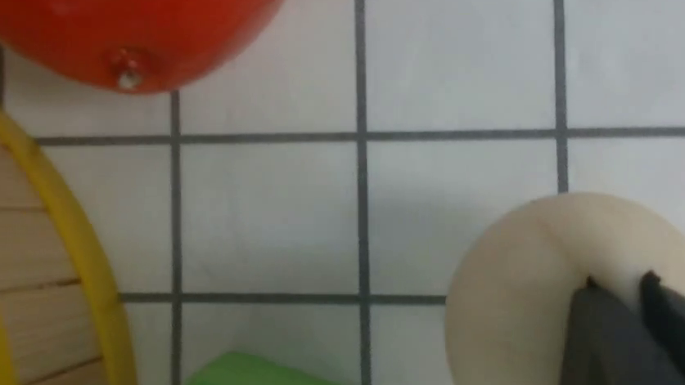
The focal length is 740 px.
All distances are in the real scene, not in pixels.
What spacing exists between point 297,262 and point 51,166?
6.9 centimetres

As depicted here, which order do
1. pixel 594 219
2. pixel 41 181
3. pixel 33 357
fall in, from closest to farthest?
1. pixel 594 219
2. pixel 33 357
3. pixel 41 181

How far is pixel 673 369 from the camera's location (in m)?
0.085

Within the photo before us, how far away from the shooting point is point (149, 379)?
0.191 meters

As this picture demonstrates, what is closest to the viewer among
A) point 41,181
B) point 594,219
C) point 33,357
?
point 594,219

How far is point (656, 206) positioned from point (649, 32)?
0.043m

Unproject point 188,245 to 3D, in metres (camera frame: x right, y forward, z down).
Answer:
(-0.040, 0.192, 0.014)

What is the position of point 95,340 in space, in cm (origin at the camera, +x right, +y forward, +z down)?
(-5.8, 17.4, 3.5)

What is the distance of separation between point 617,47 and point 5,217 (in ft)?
0.491

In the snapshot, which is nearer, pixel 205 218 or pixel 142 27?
pixel 142 27

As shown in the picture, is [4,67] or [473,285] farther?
[4,67]

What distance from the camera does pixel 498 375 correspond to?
12.1cm

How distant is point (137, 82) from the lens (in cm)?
14.8

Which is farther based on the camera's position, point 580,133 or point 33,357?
point 580,133

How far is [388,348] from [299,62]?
78 mm

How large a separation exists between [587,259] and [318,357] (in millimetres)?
90

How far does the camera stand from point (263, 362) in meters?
0.183

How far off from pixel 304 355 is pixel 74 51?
3.66 inches

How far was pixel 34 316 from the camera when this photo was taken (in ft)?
0.499

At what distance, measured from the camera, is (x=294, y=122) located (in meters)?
0.194

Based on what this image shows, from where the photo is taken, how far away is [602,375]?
3.41 inches

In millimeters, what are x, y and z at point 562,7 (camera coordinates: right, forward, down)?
(56, 189, -47)

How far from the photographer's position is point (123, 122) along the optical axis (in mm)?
197
